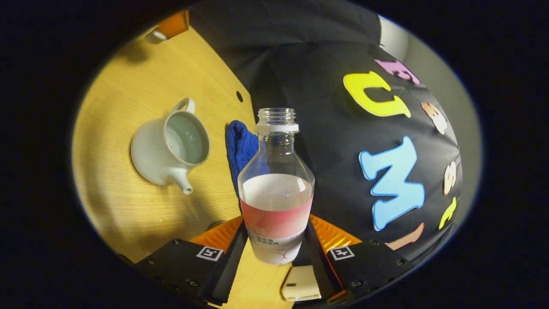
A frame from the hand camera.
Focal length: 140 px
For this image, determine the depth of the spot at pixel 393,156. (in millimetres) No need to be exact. 395
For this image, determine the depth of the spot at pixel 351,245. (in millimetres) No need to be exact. 63
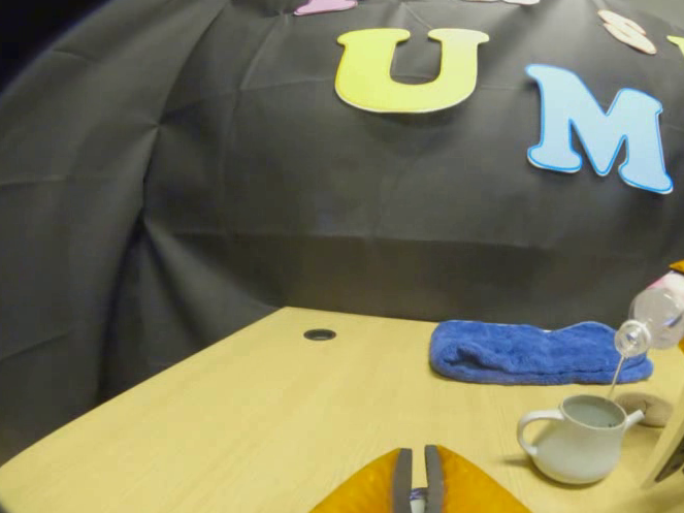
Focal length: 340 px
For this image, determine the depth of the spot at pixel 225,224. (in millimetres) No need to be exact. 730
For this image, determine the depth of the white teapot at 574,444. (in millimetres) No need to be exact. 172
